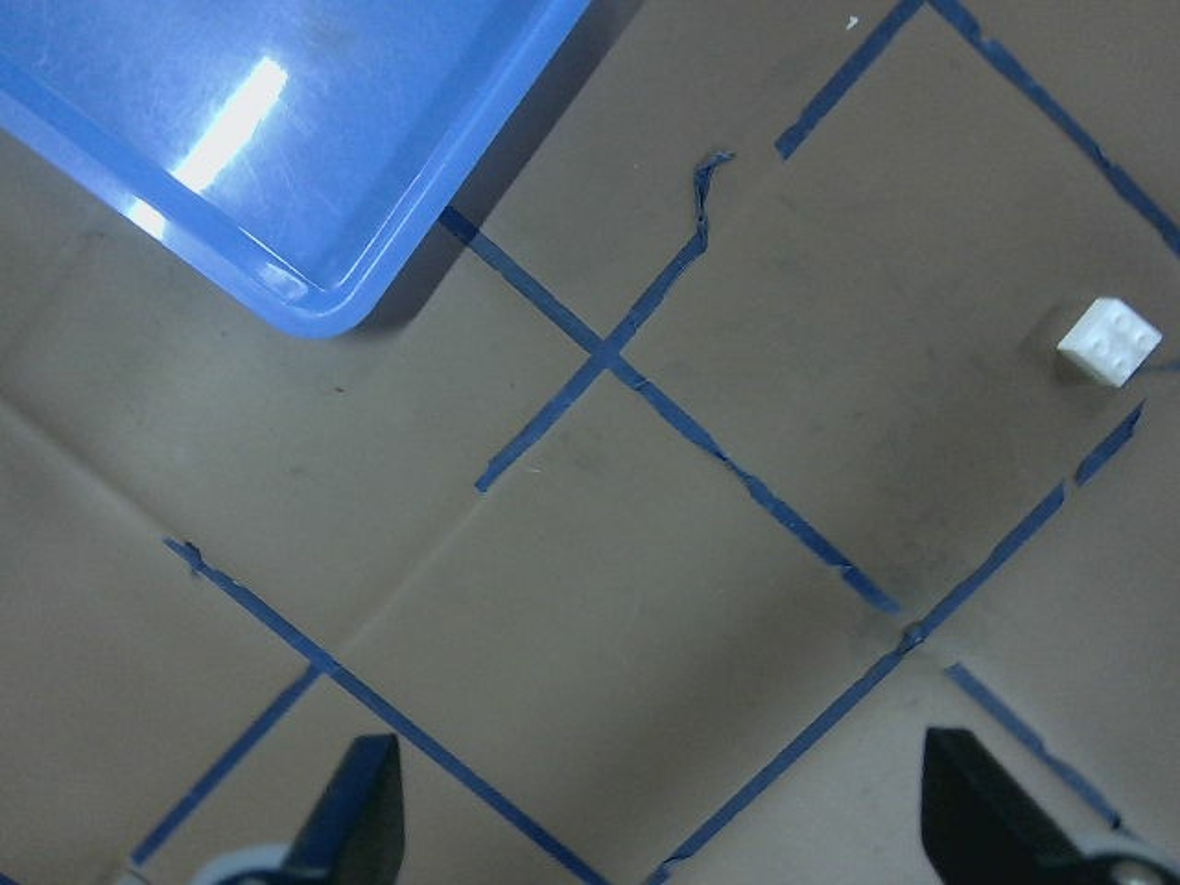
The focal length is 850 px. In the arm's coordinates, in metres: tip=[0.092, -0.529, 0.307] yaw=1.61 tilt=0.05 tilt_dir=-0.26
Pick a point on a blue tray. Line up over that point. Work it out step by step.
Blue tray: at (288, 142)
Where the gripper would land: (626, 469)
Error right in the picture ≈ -0.171 m
Error up in the picture ≈ 0.175 m
Picture right, in the arm's axes = (cos(yaw), sin(yaw)) = (cos(1.61), sin(1.61)) = (-0.039, 0.999)
Picture up, in the arm's axes = (-sin(yaw), cos(yaw)) = (-0.999, -0.039)
Move = error right × picture right + error up × picture up = -0.171 × (-0.039, 0.999) + 0.175 × (-0.999, -0.039) = (-0.168, -0.178) m
New position = tip + move = (0.092, -0.529) + (-0.168, -0.178) = (-0.076, -0.707) m
Distance to move = √((-0.168)² + (-0.178)²) = 0.245 m
Already lined up (within 0.02 m)? 0.245 ≥ 0.02, so no
